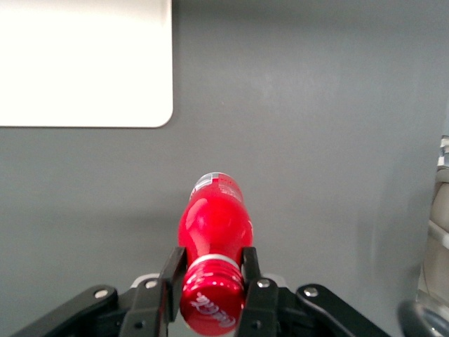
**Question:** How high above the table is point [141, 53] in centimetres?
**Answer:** 0.0 centimeters

